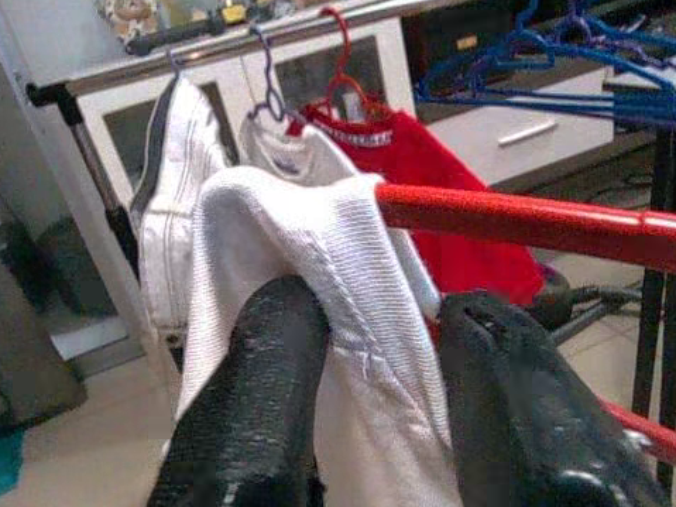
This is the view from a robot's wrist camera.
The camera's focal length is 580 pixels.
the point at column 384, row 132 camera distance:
61.2 cm.
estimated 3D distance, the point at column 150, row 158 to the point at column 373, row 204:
57.3 cm.
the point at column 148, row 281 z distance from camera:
60.1 cm.
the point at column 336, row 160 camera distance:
57.2 cm.
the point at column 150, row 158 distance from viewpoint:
61.8 cm.
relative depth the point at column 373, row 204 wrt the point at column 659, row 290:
-73.0 cm.
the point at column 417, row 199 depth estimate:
9.9 cm.
